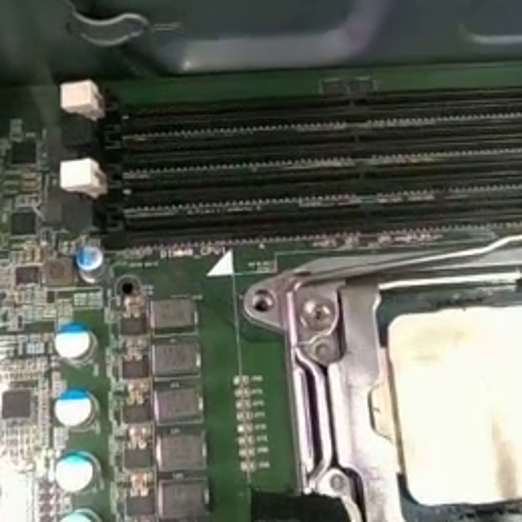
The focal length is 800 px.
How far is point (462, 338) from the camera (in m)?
0.19
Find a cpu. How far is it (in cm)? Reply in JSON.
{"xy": [482, 406], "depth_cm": 18.2}
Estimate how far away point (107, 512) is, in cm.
17.9
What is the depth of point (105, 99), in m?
0.20
